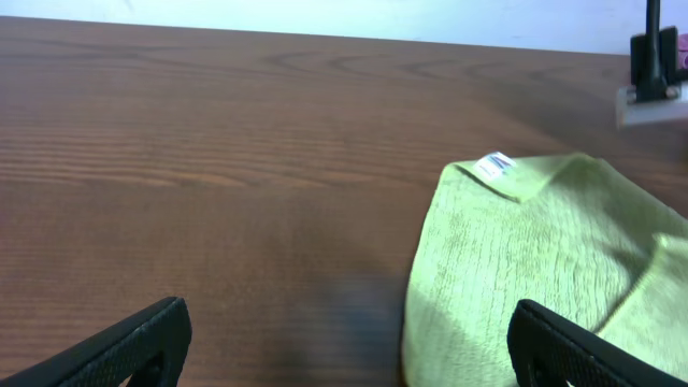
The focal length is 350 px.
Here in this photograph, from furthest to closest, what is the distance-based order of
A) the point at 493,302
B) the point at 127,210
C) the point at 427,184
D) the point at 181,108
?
the point at 181,108 → the point at 427,184 → the point at 127,210 → the point at 493,302

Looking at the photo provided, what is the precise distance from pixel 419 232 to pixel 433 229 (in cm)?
1.2

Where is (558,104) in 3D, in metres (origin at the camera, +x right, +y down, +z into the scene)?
(0.295, -0.125, 0.483)

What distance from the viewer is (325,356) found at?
0.218 metres

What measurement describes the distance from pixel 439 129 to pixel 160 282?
1.055 ft

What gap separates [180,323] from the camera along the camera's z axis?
9.2cm

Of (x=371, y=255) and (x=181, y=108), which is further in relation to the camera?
(x=181, y=108)

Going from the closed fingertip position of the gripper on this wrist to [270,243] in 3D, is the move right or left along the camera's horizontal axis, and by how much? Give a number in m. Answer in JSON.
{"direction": "left", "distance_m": 0.059}

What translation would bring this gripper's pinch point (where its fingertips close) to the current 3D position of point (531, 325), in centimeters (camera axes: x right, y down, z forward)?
(4.6, -0.2, -1.1)

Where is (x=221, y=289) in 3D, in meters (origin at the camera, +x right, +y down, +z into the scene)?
(-0.087, 0.067, 0.243)

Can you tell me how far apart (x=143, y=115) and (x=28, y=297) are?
0.213m

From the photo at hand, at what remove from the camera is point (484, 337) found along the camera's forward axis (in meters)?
0.236

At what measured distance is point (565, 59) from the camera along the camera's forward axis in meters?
0.604

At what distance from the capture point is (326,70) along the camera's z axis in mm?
487

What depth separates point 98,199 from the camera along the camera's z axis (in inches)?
11.33

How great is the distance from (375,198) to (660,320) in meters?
0.235

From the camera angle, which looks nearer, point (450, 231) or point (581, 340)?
point (581, 340)

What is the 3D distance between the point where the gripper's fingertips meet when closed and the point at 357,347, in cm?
14.4

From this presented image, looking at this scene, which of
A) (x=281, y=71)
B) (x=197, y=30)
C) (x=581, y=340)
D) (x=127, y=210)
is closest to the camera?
(x=581, y=340)

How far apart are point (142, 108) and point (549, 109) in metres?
0.510

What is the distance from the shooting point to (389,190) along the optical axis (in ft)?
1.078

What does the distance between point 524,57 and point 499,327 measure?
1.691 feet

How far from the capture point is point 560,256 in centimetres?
29.2

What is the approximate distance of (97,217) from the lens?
0.901 feet

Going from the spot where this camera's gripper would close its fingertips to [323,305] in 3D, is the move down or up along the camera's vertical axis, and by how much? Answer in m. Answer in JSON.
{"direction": "down", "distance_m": 0.044}

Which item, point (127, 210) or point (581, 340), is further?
point (127, 210)

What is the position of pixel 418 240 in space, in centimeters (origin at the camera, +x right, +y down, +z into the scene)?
(6.0, 3.8, 29.1)
